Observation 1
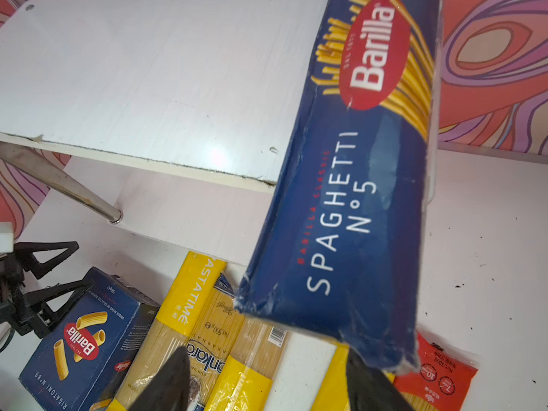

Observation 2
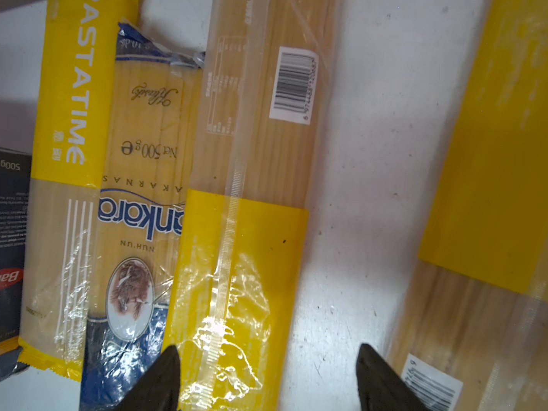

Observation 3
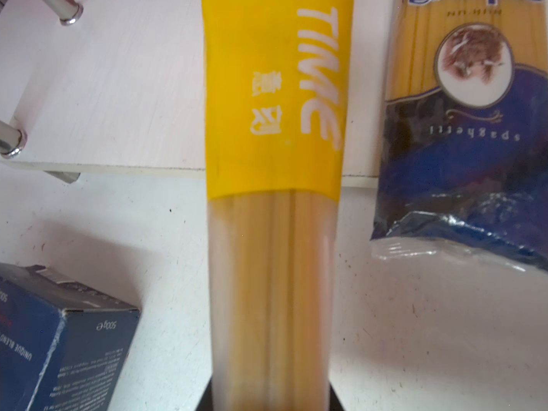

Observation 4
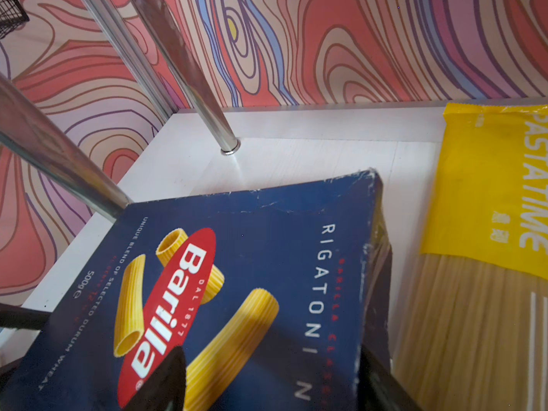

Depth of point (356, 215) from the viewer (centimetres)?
11.7 cm.
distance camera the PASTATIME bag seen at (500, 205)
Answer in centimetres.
18.3 cm.
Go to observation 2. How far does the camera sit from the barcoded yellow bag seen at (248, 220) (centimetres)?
15.5 cm.
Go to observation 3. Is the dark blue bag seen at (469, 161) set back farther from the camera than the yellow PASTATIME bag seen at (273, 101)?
Yes.
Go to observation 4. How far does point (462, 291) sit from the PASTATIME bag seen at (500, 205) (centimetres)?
6.6 cm.
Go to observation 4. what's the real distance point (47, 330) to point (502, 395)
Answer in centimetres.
26.1 cm.
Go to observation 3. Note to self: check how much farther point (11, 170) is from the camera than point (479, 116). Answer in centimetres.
19.1 cm.
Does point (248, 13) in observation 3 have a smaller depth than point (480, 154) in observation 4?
Yes.
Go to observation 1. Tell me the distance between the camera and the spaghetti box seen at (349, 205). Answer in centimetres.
10.4 cm.
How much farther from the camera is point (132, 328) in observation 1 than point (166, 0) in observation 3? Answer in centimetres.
15.1 cm.
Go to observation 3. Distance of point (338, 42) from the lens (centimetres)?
9.1 cm.
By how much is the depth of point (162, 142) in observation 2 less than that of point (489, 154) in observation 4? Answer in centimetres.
2.9 cm.
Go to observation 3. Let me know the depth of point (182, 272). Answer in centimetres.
24.0 cm.
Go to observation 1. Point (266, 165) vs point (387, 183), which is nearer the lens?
Point (387, 183).
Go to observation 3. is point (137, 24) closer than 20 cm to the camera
No.
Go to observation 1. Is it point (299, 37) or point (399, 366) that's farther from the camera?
Point (299, 37).
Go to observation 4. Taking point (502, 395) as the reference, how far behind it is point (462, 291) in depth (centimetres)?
3.2 cm.
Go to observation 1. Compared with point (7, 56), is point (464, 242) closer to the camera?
No.
